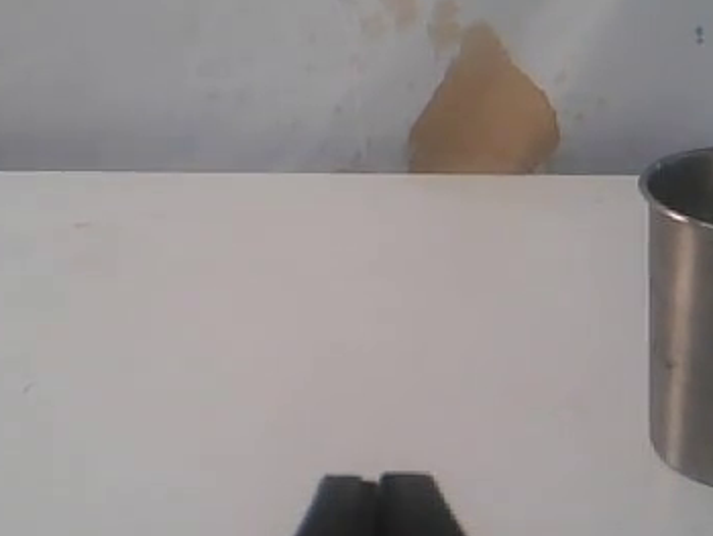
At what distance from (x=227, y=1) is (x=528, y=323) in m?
0.348

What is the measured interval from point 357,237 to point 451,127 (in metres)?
0.154

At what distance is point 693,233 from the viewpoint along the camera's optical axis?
0.364 metres

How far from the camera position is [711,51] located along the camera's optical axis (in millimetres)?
705

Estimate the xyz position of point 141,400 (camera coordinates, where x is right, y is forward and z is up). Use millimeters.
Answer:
(-104, 488, -64)

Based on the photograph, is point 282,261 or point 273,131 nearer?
point 282,261

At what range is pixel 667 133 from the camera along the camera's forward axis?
73.5cm

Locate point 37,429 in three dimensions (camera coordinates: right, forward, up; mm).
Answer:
(-148, 470, -75)

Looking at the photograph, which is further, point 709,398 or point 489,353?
point 489,353

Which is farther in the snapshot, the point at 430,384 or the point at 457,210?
the point at 457,210

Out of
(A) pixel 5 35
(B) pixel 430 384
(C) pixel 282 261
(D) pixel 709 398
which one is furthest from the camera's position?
(A) pixel 5 35

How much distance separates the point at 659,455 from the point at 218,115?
457 millimetres

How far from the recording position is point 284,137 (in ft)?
2.543

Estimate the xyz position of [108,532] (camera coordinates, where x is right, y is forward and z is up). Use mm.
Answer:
(-99, 405, -106)

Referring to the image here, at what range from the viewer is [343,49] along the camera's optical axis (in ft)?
2.426

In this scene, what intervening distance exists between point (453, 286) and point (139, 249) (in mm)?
205

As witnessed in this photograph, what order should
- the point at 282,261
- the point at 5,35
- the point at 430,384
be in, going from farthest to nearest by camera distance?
the point at 5,35 > the point at 282,261 > the point at 430,384

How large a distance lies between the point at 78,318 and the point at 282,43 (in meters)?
0.283

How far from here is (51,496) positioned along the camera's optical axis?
1.399ft

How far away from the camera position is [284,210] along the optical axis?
694mm

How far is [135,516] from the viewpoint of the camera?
413 millimetres

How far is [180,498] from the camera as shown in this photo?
0.423 m

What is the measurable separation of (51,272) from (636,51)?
1.397ft
